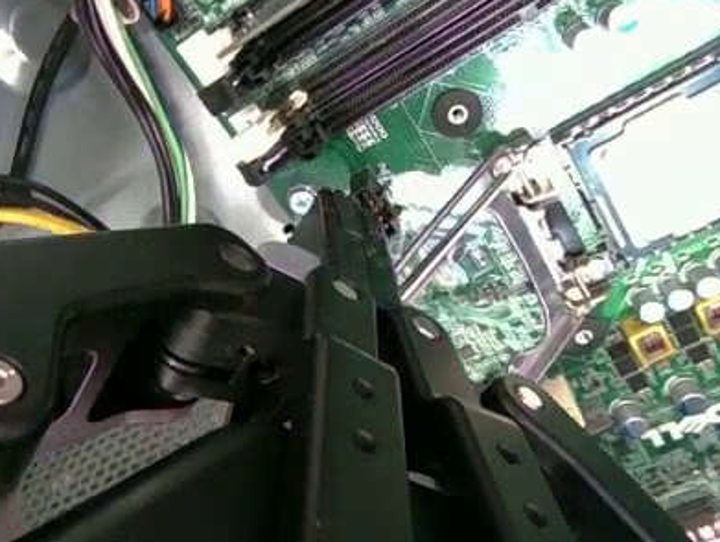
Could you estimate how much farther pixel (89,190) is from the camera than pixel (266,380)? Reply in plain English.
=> Behind pixel (266,380), at a greater camera distance, sits pixel (89,190), by 9.1 centimeters.
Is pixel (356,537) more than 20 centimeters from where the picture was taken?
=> nope
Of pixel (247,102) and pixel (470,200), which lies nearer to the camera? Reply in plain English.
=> For pixel (247,102) versus pixel (470,200), closer to the camera is pixel (247,102).
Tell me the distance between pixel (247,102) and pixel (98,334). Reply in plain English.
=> Pixel (247,102) and pixel (98,334) sit about 8.5 centimeters from each other.
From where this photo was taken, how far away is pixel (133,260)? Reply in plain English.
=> Pixel (133,260) lies at roughly 9.8 centimeters from the camera.
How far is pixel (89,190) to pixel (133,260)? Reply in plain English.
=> As the crow flies, pixel (89,190) to pixel (133,260) is 11.1 centimeters.
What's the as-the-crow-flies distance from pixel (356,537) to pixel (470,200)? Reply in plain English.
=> The segment joining pixel (356,537) and pixel (470,200) has a length of 12.9 centimeters.
